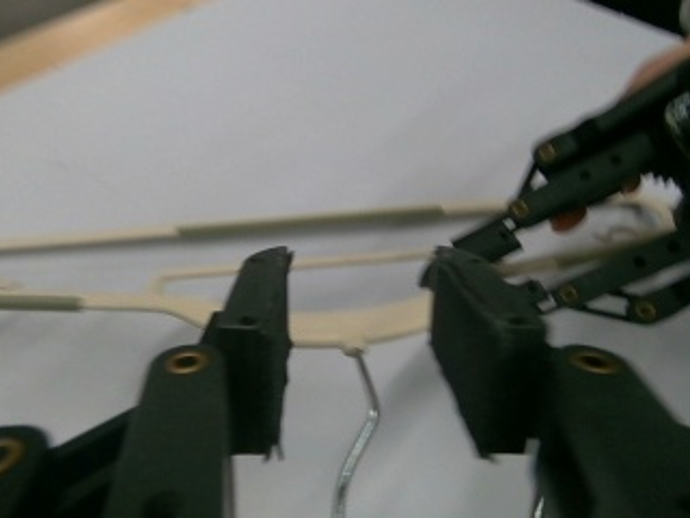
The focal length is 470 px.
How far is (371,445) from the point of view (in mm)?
206

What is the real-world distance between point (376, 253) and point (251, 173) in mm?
96

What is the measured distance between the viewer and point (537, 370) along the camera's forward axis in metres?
0.07

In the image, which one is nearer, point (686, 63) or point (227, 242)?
point (686, 63)

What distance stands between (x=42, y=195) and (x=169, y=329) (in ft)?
0.41

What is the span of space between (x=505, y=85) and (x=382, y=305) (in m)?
0.22

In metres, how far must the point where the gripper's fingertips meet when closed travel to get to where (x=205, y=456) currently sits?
0.07

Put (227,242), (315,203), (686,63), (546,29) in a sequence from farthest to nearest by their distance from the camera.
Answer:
(546,29) > (315,203) > (227,242) > (686,63)

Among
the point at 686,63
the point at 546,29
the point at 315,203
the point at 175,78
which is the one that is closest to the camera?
the point at 686,63

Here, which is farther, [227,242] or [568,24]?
[568,24]

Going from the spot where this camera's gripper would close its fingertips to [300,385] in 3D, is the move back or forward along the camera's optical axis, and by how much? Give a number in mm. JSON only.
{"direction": "forward", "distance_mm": 104}

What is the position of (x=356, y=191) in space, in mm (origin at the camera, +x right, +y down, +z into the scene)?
(7, -42, 288)

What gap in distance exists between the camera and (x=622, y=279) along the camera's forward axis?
6.25 inches

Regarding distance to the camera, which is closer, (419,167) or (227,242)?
(227,242)

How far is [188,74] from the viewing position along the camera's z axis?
1.116 feet

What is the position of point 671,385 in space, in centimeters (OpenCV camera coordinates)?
(15.6, 6.1, 23.4)

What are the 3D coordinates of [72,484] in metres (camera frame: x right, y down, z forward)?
(-0.037, 0.030, 0.060)

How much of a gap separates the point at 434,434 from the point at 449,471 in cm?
1.6

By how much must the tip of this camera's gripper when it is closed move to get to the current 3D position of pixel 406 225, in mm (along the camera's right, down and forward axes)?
(33, -27, 162)

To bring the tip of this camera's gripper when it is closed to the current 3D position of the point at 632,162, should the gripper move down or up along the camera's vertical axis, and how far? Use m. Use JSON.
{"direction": "up", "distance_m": 0.040}

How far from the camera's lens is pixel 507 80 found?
363 millimetres

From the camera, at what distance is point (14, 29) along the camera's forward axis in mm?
1365

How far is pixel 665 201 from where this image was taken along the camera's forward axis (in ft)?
0.99

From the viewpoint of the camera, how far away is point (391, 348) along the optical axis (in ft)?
0.76

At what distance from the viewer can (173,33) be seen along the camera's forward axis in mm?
369

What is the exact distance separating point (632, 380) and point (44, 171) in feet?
1.04

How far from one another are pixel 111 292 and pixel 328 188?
0.14m
